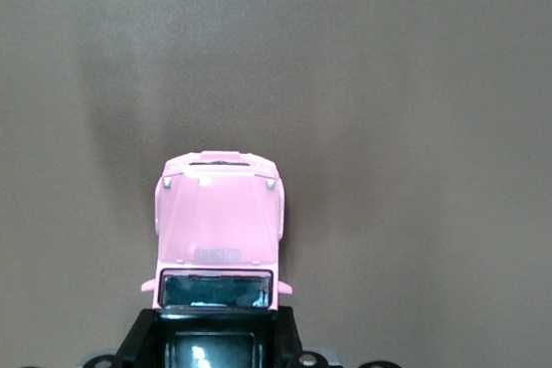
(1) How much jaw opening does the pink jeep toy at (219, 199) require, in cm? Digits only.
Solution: 4.5
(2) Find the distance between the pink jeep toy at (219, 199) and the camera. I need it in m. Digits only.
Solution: 0.138
